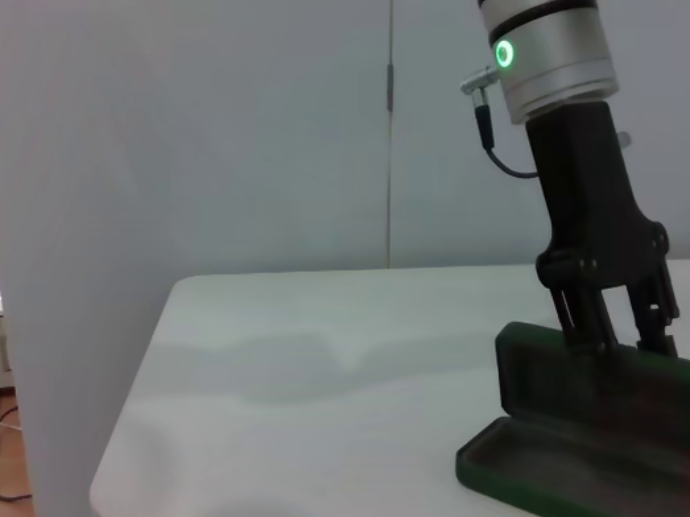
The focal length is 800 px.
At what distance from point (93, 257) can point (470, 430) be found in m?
0.454

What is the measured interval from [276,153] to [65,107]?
197 millimetres

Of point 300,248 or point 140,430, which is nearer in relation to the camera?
point 140,430

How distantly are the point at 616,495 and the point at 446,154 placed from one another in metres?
0.433

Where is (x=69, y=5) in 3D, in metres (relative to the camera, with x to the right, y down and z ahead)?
(-0.243, -0.223, 0.713)

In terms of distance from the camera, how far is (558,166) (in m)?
0.406

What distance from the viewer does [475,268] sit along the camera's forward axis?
818 millimetres

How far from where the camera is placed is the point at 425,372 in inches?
23.12

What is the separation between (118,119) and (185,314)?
0.672 feet

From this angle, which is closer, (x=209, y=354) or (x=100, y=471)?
(x=100, y=471)

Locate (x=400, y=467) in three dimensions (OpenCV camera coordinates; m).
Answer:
(0.033, 0.123, 0.469)

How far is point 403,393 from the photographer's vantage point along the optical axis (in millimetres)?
555

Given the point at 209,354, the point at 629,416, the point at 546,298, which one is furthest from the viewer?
the point at 546,298

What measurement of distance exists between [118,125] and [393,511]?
0.478 meters

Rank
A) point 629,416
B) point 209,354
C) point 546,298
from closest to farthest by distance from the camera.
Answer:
point 629,416 → point 209,354 → point 546,298

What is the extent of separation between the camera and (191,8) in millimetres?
719

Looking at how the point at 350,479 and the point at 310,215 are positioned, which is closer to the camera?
the point at 350,479

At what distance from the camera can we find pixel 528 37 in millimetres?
399

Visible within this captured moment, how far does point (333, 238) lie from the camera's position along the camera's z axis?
0.811m

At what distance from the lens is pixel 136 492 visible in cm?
44.2

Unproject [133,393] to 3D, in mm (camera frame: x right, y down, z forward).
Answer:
(-144, 92, 547)

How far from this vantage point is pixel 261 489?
0.446 m

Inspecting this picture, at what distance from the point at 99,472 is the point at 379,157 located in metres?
0.428
